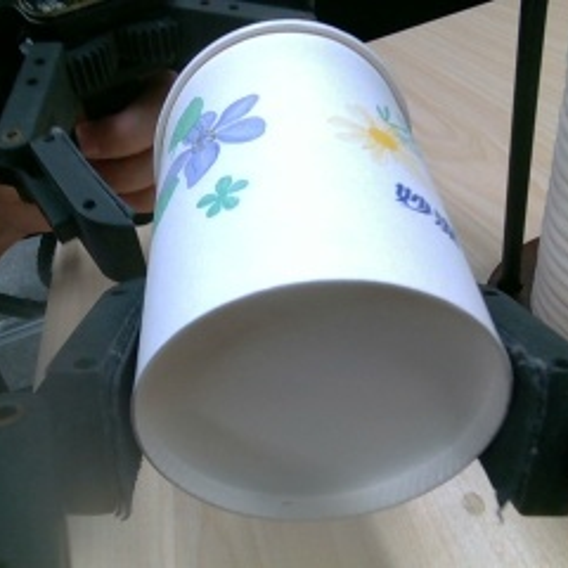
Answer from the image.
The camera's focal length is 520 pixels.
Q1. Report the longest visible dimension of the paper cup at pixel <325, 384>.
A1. 0.083 meters

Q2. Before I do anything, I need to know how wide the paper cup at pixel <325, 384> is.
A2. 0.044 meters

